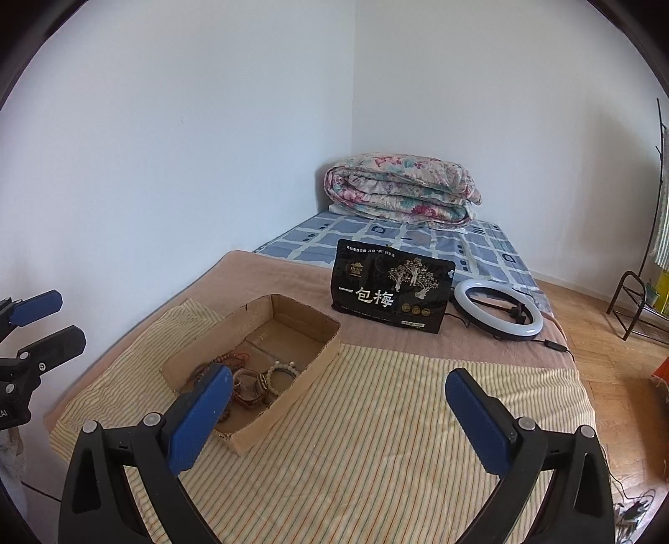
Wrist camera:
<question>Drag the cloth located at (435, 193) horizontally toward the nearest side edge of the frame. Which of its sides is at the back, left or right?</question>
<answer>left</answer>
<question>Which of the cloth located at (435, 193) or the black snack bag located at (391, 286) would need the larger backdrop to be photographed in full?</question>
<answer>the cloth</answer>
